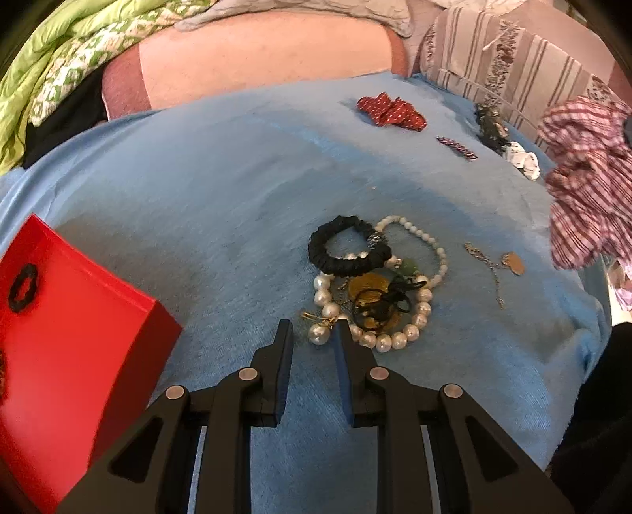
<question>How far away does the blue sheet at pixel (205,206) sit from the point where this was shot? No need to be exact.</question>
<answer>177 mm</answer>
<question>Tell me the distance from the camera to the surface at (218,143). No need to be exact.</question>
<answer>234 mm</answer>
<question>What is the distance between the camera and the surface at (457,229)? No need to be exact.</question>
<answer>187 mm</answer>
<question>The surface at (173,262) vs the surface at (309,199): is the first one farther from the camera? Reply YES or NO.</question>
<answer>NO</answer>
